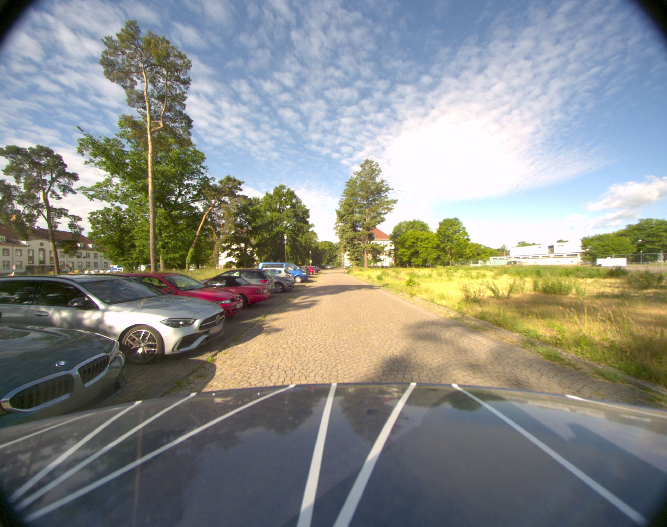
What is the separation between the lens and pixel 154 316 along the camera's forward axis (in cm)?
413

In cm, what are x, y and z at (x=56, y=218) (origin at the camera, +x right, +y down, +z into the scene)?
(-4755, -818, 3998)

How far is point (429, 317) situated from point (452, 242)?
4950cm

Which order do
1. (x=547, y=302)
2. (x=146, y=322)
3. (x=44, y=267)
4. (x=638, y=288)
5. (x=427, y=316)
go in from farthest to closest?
(x=44, y=267) > (x=638, y=288) > (x=547, y=302) > (x=427, y=316) > (x=146, y=322)

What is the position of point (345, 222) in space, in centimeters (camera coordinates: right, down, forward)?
(286, -1201, 6403)

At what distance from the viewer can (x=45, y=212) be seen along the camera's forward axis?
39.0m

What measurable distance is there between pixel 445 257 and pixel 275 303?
160ft

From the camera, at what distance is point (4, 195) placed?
34.4 m

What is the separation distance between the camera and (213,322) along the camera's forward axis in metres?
4.62

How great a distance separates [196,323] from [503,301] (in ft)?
34.5

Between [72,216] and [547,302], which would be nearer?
[547,302]

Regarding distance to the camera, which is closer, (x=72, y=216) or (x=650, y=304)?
(x=650, y=304)

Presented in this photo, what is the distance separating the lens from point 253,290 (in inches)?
349

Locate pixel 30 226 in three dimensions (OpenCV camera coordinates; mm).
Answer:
(-48268, -6285, 37119)

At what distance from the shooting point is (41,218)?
3882cm

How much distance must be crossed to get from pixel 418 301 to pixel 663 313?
653 centimetres

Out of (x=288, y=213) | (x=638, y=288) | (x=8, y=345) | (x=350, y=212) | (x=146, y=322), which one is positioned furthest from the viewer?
(x=288, y=213)

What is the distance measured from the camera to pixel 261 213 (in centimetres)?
6057

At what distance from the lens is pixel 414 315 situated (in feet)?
25.0

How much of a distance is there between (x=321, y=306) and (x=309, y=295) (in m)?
4.04

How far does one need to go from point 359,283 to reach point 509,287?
440 inches

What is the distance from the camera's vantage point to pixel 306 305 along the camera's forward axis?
398 inches

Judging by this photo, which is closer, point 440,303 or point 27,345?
point 27,345
